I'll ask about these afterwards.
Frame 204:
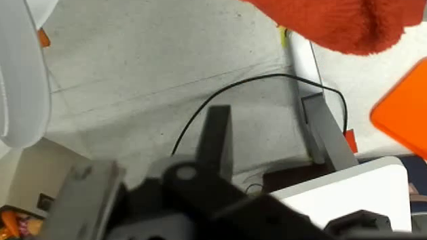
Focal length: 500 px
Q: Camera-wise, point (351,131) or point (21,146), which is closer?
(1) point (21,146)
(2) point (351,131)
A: 1
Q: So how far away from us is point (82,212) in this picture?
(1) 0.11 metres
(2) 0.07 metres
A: 1
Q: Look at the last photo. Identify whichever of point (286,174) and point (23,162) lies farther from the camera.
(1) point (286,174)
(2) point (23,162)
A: 1
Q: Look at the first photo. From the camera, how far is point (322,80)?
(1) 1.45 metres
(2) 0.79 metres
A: 1
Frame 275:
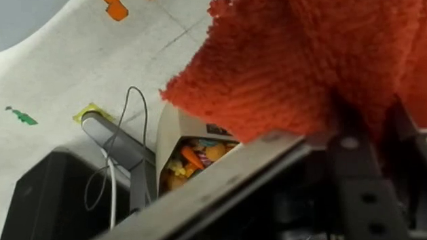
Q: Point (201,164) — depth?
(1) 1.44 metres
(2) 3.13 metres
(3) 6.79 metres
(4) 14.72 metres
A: 1
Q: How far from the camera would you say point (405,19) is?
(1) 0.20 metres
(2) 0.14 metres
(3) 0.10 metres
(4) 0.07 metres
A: 2
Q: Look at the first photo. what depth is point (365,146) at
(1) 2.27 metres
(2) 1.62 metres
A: 2
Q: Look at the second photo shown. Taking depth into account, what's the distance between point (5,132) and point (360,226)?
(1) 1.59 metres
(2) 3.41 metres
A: 1
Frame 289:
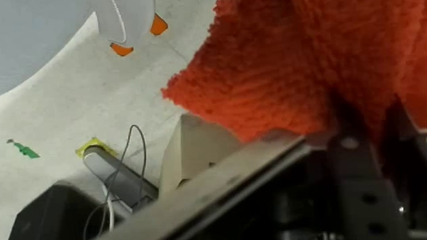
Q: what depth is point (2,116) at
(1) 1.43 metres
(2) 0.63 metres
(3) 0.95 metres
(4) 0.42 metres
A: 1
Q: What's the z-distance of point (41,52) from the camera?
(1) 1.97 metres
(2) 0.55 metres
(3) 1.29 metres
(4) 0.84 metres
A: 4
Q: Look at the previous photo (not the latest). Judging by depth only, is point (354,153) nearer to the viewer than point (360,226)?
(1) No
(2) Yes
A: 1
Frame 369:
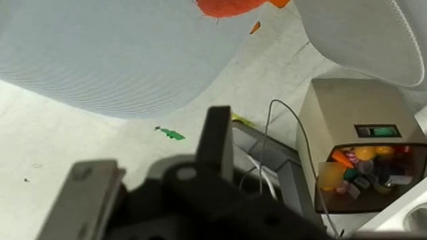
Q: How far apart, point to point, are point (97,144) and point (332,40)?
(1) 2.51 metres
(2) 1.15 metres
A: 2
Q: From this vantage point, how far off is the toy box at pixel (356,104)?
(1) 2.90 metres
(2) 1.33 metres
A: 2
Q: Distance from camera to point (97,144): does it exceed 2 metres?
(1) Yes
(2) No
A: 2
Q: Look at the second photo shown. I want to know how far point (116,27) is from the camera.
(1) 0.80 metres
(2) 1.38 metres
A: 2
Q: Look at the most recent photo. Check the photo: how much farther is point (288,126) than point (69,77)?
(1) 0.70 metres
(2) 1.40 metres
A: 1
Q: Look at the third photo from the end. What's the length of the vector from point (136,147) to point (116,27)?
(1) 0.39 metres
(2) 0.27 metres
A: 1
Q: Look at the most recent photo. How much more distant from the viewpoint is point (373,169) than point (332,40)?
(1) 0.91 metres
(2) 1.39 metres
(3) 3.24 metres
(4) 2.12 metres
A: 1
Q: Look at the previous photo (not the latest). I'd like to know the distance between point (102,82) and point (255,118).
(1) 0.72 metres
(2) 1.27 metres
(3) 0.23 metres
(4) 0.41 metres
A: 2
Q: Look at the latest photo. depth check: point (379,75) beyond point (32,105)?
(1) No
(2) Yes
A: 1
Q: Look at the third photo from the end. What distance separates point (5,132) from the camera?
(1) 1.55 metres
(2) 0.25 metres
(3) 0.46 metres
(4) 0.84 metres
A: 1
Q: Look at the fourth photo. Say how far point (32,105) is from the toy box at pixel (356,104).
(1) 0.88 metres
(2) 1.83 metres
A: 1
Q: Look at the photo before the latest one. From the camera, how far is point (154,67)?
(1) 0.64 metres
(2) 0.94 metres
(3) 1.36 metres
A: 3
